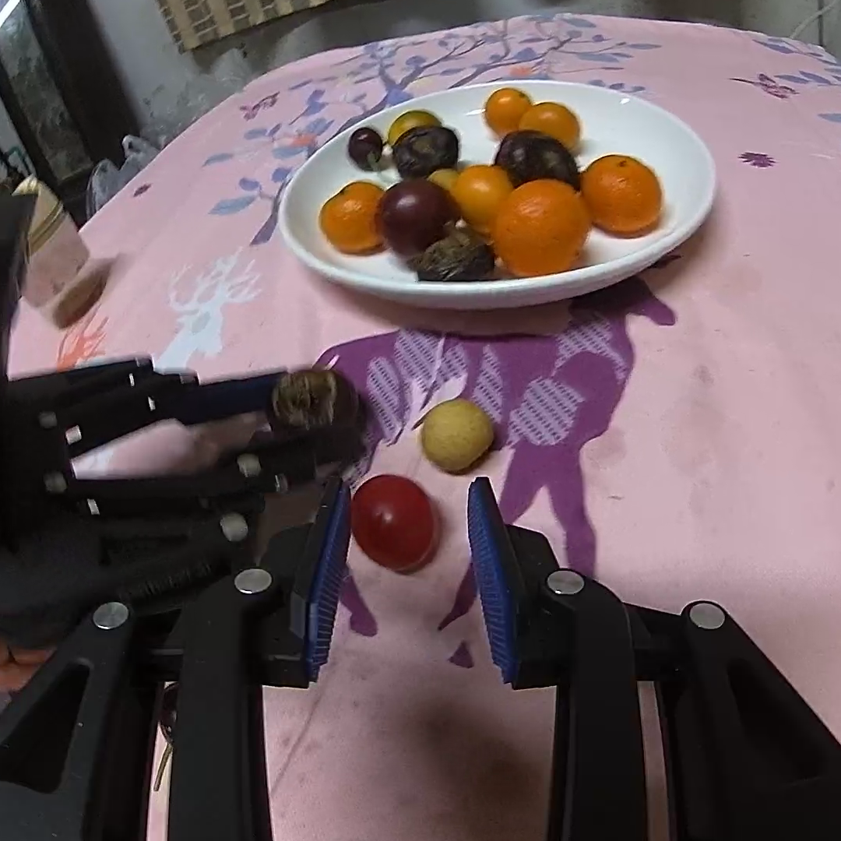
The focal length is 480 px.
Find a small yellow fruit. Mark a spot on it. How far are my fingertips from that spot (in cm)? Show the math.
Where the fingertips would meet: pixel (412, 503), depth ≈ 12.9 cm
Small yellow fruit: pixel (457, 434), depth ≈ 16.3 cm
Ahead = object depth − fingertip depth = 16.3 − 12.9 = 3.4 cm
Right of the fingertips ≈ 1.5 cm
Down from the fingertips ≈ -1.5 cm
Total distance = √(ahead² + right² + down²) = √(3.4² + 1.5² + (-1.5)²) = 4.0 cm
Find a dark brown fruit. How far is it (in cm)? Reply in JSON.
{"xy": [313, 399], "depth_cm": 17.9}
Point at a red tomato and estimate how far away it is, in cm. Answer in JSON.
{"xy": [392, 522], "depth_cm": 14.4}
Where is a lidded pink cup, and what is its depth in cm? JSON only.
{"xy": [56, 262], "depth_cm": 30.8}
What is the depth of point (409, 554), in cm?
14.4
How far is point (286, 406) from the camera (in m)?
0.181
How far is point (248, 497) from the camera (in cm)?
13.3
